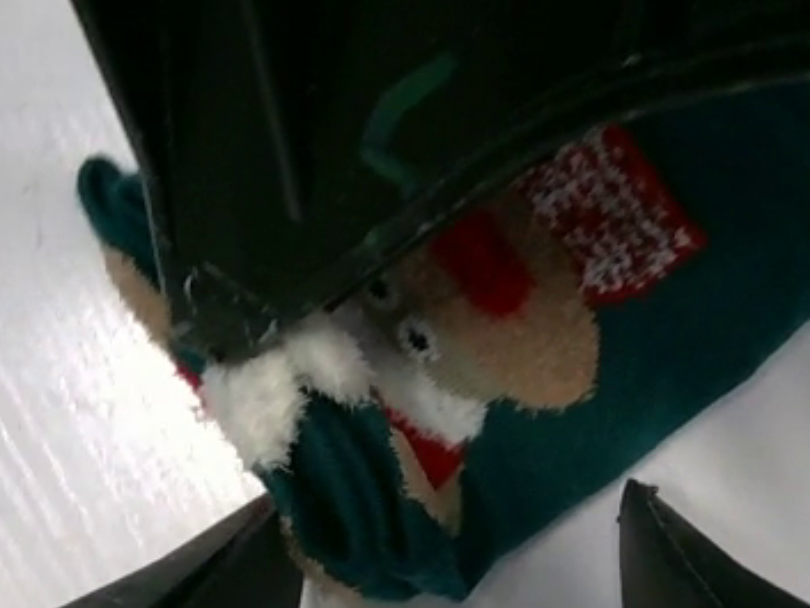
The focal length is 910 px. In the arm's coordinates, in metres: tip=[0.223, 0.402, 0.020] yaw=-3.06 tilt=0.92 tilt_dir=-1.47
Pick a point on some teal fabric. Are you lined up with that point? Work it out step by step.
Teal fabric: pixel (806, 180)
Spot straight below the gripper: (459, 511)
Offset right in the picture ~ 0.057 m
Offset up in the picture ~ 0.055 m
Picture right, in the arm's axes = (cos(yaw), sin(yaw)) = (cos(-3.06), sin(-3.06)) = (-0.997, -0.082)
Picture up, in the arm's axes = (-sin(yaw), cos(yaw)) = (0.082, -0.997)
Move = offset right * picture right + offset up * picture up = 0.057 * (-0.997, -0.082) + 0.055 * (0.082, -0.997) = (-0.052, -0.060) m
Target = tip + move = (0.223, 0.402) + (-0.052, -0.060) = (0.171, 0.342) m
Distance to move = sqrt((-0.052)**2 + (-0.060)**2) = 0.079 m
Lined up (within 0.02 m)? 0.079 >= 0.02, so no
